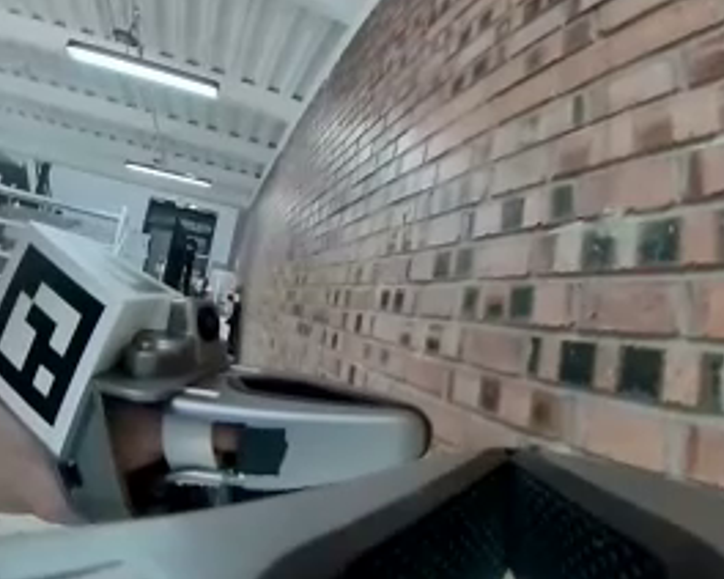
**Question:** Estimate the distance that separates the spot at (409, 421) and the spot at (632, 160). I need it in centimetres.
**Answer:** About 35.1 centimetres, straight-line.

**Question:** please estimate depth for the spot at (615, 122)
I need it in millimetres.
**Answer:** 363 millimetres from the camera.

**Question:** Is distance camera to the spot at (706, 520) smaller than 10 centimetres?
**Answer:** Yes

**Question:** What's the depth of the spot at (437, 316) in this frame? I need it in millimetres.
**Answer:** Around 670 millimetres.

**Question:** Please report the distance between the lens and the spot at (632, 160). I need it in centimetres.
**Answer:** I'd say 33.9 centimetres.

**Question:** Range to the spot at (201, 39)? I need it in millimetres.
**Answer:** The spot at (201, 39) sits about 3069 millimetres away.

